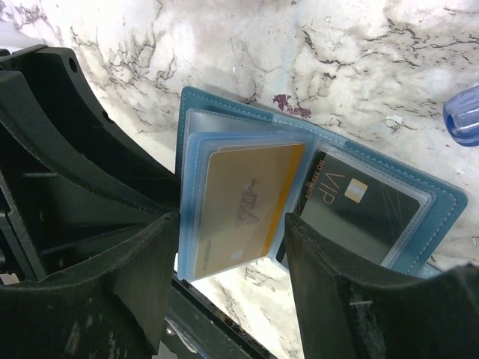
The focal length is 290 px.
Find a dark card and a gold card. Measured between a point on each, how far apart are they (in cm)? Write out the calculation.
Dark card: at (348, 205), depth ≈ 15.1 cm
Gold card: at (250, 179), depth ≈ 14.9 cm
Offset in the image plane ≈ 5.2 cm
Depth offset = 15.1 − 14.9 = 0.2 cm
Distance = √(offset in the image plane² + depth offset²) = √(5.2² + 0.2²) = 5.2 cm
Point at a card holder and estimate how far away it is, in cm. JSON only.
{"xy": [441, 201], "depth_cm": 12.5}
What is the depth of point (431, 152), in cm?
12.7
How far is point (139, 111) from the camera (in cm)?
26.8
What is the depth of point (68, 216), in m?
0.143
